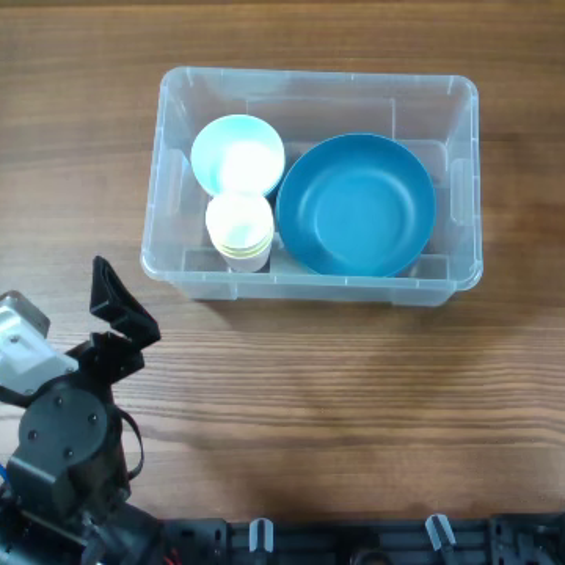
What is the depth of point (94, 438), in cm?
47.0
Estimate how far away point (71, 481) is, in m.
0.479
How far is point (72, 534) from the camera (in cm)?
53.2
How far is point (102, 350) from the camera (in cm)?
57.0
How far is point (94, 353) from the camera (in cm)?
57.0
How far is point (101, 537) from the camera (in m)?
0.520
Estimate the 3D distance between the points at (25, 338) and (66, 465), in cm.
22.3
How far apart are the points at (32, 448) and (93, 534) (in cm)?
9.3
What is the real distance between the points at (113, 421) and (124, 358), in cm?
5.3
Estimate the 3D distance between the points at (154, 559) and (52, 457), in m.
0.292
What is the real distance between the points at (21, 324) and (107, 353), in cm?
12.3
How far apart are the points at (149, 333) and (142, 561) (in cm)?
24.2
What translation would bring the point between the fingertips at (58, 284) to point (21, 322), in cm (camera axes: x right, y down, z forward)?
-3.6, 3.4, 0.4
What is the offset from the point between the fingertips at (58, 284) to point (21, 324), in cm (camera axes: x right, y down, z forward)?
-3.5, 3.5, 0.4
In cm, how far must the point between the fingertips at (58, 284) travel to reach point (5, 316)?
5.2
